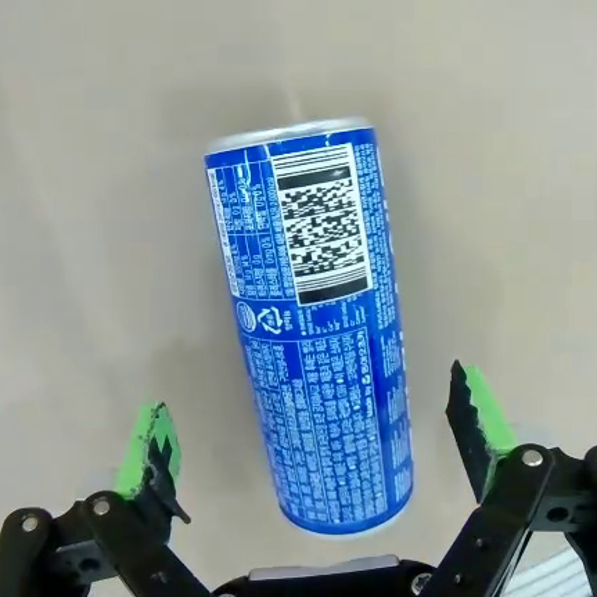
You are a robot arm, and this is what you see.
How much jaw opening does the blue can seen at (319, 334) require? 1.9 in
